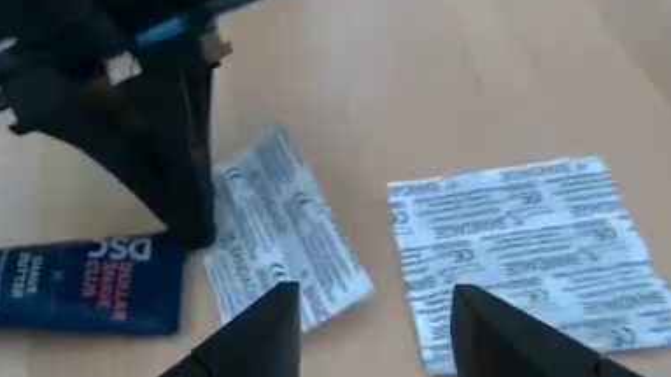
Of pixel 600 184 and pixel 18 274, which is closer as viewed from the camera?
pixel 18 274

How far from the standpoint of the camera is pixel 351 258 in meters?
0.210

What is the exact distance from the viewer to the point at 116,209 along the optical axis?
247 mm

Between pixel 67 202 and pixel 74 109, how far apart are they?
78 millimetres

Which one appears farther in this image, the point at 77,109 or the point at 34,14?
the point at 77,109

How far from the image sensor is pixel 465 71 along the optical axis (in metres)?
0.276

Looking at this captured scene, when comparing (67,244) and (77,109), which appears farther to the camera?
(67,244)

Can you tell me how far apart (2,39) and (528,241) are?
0.607 feet

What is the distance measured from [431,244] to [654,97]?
0.411 ft

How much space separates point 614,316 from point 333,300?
9.8cm

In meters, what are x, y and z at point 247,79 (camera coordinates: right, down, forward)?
(-0.044, -0.054, 0.288)

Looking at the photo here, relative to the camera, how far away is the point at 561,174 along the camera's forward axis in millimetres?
234

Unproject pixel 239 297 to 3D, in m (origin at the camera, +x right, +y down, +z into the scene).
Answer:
(-0.037, 0.042, 0.215)

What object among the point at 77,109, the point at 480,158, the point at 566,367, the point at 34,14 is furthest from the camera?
the point at 480,158

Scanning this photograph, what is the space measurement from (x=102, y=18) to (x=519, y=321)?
0.523 ft

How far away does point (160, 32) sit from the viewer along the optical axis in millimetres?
192

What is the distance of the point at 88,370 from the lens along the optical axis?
8.04 inches

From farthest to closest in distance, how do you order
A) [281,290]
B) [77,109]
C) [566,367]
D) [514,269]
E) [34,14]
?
[514,269]
[77,109]
[34,14]
[281,290]
[566,367]

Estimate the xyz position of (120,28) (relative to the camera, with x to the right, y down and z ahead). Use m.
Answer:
(-0.072, -0.053, 0.189)

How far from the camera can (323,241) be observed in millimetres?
217

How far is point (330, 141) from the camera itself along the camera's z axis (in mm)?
258

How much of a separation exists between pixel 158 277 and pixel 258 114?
94mm

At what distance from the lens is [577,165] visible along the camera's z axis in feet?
0.774
